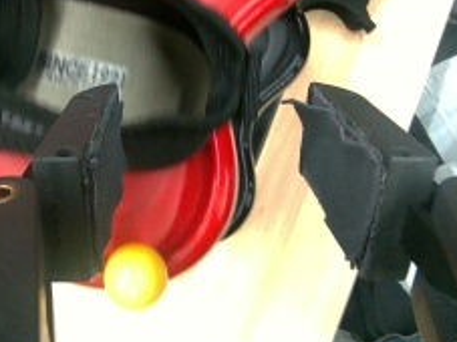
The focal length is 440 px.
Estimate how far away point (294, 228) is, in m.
0.523
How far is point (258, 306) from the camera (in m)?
0.520
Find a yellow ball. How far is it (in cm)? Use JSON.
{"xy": [133, 276], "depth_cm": 20.7}
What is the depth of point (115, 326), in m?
0.555
